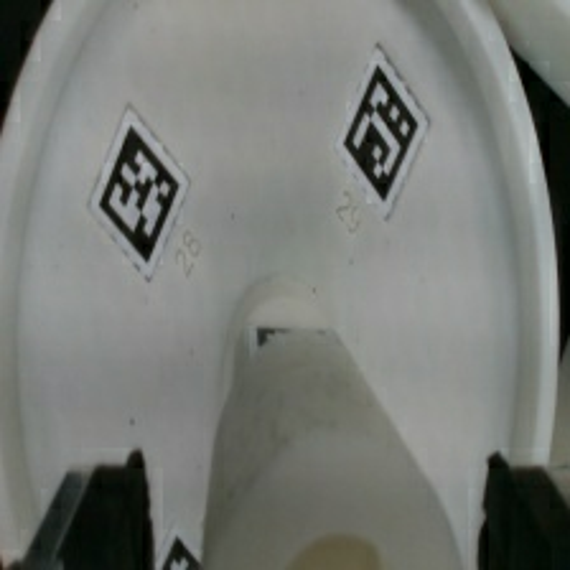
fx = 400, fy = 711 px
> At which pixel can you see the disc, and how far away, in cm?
column 255, row 115, 14.5 centimeters
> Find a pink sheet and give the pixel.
No pink sheet in this image
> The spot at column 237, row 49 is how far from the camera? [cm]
14.2
